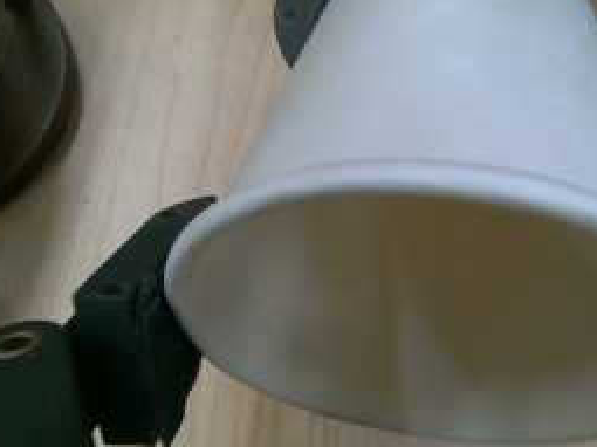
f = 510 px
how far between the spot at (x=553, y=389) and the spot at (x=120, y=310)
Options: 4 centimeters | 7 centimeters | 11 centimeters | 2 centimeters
7 centimeters

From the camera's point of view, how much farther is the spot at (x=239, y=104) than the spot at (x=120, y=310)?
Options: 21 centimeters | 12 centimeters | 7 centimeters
12 centimeters

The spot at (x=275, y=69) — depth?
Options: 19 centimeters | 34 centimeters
19 centimeters

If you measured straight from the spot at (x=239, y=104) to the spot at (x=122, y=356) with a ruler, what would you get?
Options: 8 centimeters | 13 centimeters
13 centimeters

